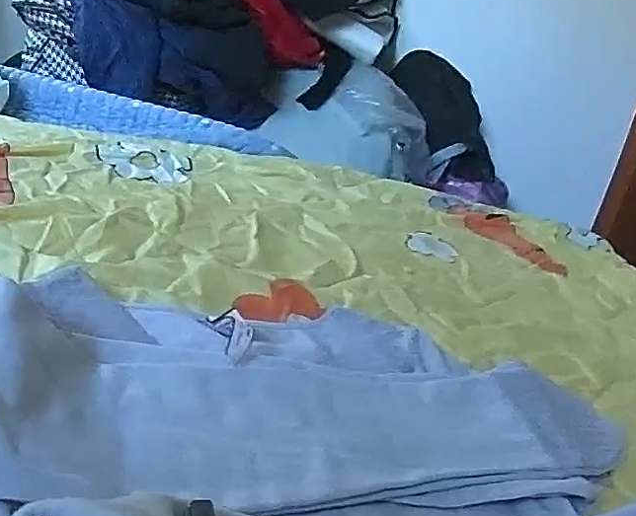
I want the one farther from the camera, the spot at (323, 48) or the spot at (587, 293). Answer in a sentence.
In terms of distance to the camera, between the spot at (323, 48) and the spot at (587, 293) the larger belongs to the spot at (323, 48).
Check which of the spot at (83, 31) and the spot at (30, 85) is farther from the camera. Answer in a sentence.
Of the spot at (83, 31) and the spot at (30, 85), the one sitting further away is the spot at (83, 31).
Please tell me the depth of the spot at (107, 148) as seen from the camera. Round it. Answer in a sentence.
From the lens, the spot at (107, 148) is about 68 centimetres away.
